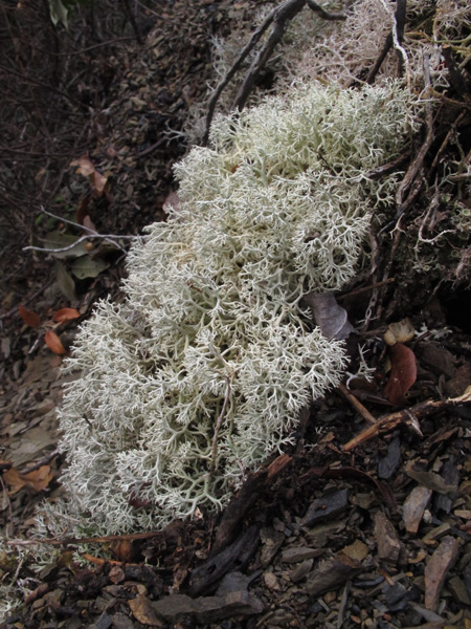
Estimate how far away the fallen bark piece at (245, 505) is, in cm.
41.8
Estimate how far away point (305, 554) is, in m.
0.400
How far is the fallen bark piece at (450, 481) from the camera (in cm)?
40.0
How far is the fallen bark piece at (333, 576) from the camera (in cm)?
38.3
